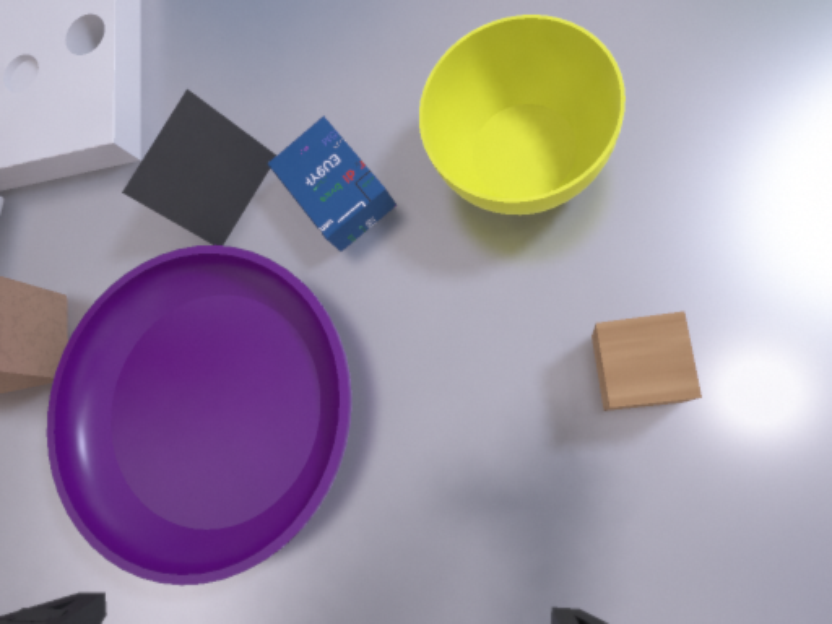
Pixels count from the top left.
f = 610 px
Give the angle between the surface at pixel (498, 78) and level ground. 59 deg.
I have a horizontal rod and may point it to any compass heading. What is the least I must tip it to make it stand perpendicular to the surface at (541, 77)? 33 deg.
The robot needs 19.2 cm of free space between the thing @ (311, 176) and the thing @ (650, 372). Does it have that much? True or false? False.
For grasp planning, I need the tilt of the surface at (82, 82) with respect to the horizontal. 0 deg.
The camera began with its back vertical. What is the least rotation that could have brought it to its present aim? 73 deg.
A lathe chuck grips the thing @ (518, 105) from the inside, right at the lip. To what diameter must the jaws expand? 8.5 cm.
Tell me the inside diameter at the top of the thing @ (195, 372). 15.5 cm.
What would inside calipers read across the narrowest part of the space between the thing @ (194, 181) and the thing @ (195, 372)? 1.1 cm.
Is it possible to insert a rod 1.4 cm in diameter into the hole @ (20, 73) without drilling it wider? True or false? True.
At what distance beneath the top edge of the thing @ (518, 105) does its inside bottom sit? 4.4 cm.
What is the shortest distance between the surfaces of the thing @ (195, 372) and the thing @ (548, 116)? 8.2 cm.
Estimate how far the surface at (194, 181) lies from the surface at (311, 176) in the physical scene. 6.4 cm.
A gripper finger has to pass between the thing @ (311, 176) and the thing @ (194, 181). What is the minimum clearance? 1.3 cm.
